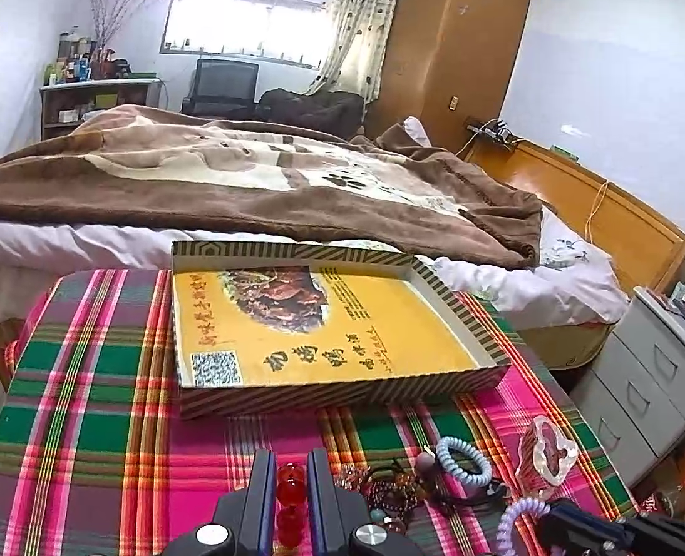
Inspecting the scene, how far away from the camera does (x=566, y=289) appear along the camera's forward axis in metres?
0.962

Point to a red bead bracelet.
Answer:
(289, 495)

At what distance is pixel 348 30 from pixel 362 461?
2845 mm

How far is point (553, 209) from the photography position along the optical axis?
5.363 ft

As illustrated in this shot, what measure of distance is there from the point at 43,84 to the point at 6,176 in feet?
6.179

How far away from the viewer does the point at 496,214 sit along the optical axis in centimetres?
130.3

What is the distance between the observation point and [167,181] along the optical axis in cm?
78.3

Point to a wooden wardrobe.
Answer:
(455, 40)

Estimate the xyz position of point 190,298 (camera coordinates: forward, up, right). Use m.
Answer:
(0.370, -0.017, -0.153)

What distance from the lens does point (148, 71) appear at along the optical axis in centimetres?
214.9

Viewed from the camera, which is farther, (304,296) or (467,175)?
(467,175)

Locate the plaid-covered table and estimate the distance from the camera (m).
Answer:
(96, 423), 0.216 m

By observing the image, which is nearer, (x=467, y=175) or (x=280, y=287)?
(x=280, y=287)

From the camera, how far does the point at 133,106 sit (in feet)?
4.958

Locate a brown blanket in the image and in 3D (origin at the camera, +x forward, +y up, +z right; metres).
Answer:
(236,177), at (0.925, 0.260, -0.257)

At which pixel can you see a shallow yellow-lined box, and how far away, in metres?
(460,384), 0.347 metres

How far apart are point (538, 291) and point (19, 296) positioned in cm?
109.5

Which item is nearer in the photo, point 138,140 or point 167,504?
point 167,504

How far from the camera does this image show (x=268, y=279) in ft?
1.440

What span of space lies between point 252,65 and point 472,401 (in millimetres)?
2652

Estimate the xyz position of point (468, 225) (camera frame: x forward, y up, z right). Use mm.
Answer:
(1173, 177, 396)

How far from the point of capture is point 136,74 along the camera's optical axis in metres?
2.062
